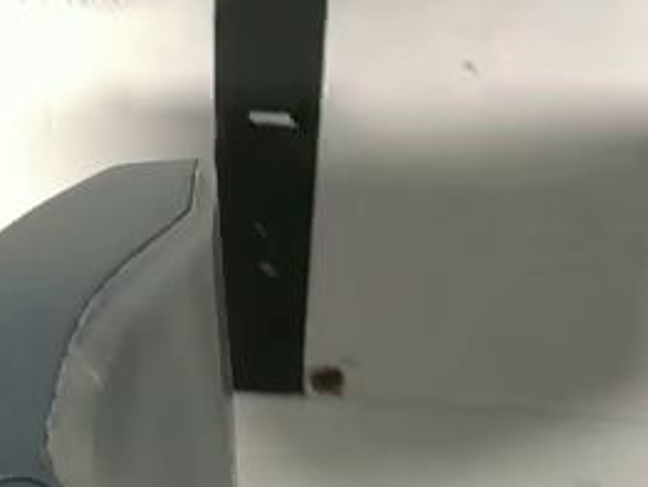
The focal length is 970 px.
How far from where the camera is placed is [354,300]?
20.6cm

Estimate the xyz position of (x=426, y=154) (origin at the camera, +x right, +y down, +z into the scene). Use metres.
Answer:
(0.019, -0.017, 0.187)

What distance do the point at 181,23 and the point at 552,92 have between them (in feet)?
0.224

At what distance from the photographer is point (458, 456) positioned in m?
0.230

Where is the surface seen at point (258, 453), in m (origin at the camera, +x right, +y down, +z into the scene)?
(-0.016, 0.050, 0.229)

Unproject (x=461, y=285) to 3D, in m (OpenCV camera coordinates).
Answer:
(0.028, 0.009, 0.204)

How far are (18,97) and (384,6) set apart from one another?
70 mm

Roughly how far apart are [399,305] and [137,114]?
6.8 centimetres

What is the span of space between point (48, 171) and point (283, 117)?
0.048 meters

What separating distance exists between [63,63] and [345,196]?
2.36 inches

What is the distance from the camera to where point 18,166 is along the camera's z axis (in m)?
0.187

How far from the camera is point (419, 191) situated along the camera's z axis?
0.629 feet

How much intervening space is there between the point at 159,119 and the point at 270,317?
51 mm

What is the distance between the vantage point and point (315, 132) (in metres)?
0.184

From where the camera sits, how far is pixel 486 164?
0.189 m

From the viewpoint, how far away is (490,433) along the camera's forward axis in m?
0.227

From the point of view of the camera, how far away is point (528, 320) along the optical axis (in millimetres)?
209

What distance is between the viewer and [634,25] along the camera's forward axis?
0.175 meters
